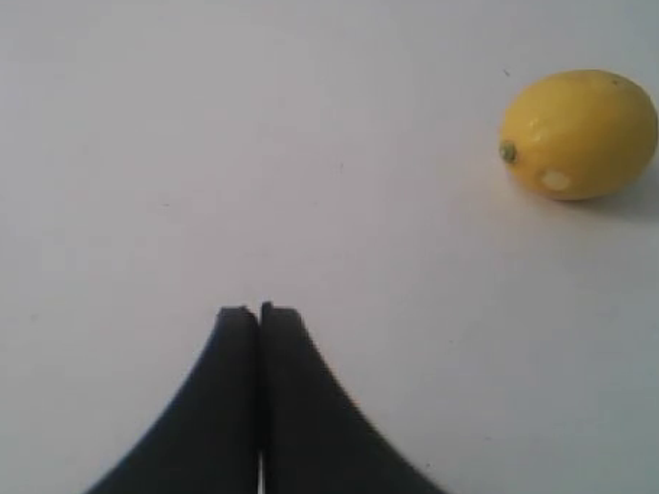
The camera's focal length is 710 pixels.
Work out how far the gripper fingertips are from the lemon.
~21.6 centimetres
